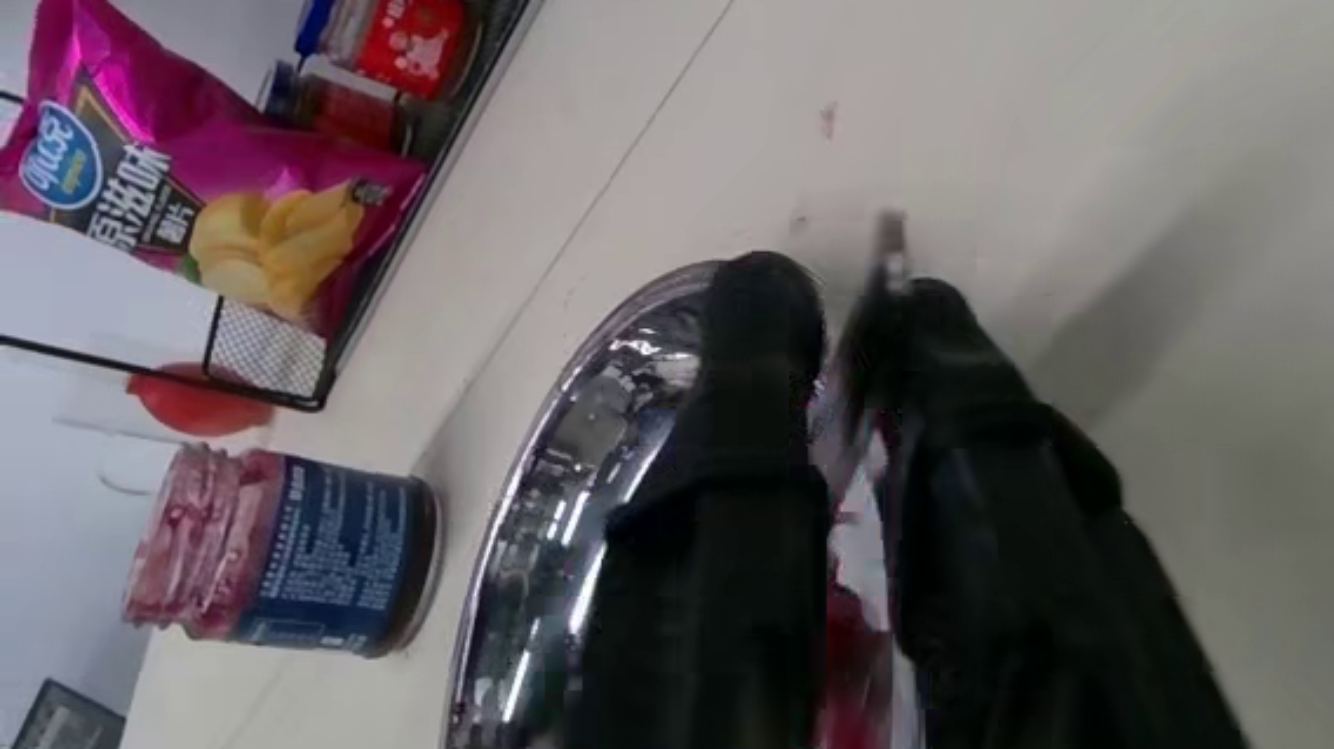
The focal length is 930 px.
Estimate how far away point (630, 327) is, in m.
0.190
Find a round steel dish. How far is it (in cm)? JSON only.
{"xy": [602, 423], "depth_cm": 20.5}
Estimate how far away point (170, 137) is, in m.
0.451
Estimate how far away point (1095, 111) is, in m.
0.136
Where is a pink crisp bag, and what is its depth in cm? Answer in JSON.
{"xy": [132, 151], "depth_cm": 44.9}
